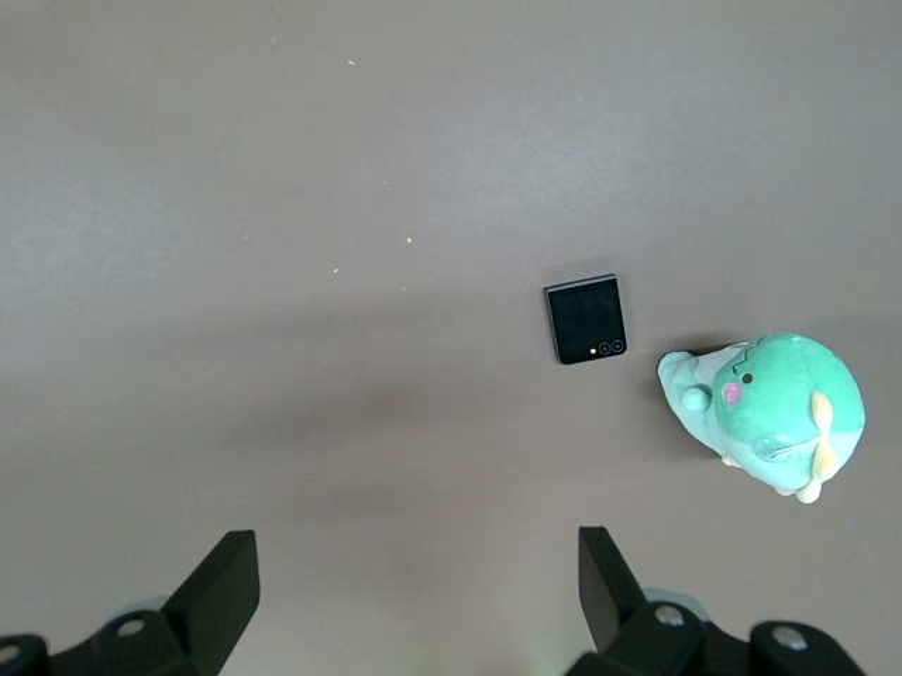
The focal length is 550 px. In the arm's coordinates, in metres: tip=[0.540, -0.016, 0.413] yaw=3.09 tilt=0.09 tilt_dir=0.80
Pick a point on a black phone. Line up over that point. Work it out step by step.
Black phone: pixel (584, 309)
Spot straight below the gripper: (463, 324)
Error right in the picture ≈ 0.122 m
Error up in the picture ≈ 0.016 m
Picture right, in the arm's axes = (cos(yaw), sin(yaw)) = (cos(3.09), sin(3.09)) = (-0.999, 0.052)
Picture up, in the arm's axes = (-sin(yaw), cos(yaw)) = (-0.052, -0.999)
Move = error right × picture right + error up × picture up = 0.122 × (-0.999, 0.052) + 0.016 × (-0.052, -0.999) = (-0.123, -0.010) m
New position = tip + move = (0.540, -0.016) + (-0.123, -0.010) = (0.417, -0.026) m
Distance to move = √((-0.123)² + (-0.010)²) = 0.123 m
Already lined up (within 0.02 m)? 0.123 ≥ 0.02, so no
